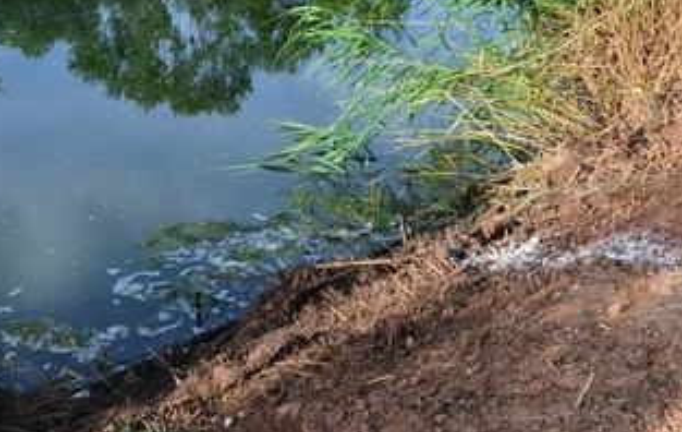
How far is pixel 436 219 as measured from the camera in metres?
5.15

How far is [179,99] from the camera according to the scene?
684 cm

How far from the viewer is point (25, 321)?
14.9ft

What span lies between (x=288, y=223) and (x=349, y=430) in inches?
98.1

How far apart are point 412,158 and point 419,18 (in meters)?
0.70

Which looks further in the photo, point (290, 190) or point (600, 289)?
point (290, 190)

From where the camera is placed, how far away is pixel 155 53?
24.9ft

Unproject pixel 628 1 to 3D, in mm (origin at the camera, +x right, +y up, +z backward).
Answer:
(1162, 869, -4891)

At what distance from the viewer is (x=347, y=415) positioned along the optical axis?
9.56 ft

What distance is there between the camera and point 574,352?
10.0ft

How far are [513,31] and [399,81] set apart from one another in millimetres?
552

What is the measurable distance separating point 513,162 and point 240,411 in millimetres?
2238

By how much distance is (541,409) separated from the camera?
279 cm

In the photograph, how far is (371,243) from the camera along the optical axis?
16.5 ft

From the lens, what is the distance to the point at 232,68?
23.8 ft

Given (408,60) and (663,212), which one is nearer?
(663,212)

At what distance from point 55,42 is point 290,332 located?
4.56 m

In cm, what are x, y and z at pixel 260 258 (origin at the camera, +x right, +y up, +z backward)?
(-32, -17, -496)

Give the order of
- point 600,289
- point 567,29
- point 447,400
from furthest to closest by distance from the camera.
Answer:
point 567,29, point 600,289, point 447,400

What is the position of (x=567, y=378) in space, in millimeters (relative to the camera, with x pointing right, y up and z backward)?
(544, -391, -2920)

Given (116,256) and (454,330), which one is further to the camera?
(116,256)

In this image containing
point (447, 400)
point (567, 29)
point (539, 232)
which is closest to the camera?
point (447, 400)

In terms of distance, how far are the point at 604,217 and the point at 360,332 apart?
41.3 inches
